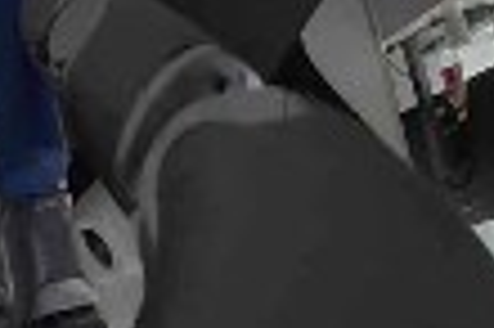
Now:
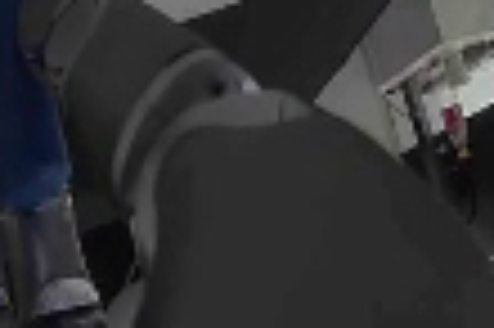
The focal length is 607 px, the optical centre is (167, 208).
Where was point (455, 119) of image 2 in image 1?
[455, 79]
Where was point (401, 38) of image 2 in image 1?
out of view
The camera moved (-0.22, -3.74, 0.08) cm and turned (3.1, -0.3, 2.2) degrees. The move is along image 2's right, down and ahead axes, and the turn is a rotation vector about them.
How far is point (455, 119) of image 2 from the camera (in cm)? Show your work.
In image 1: (455, 79)
Lens distortion: too large to triangulate
Depth by eye: about 165.9 cm
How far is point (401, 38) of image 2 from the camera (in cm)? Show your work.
In image 1: out of view, so can't triangulate
Depth by eye: about 160.3 cm
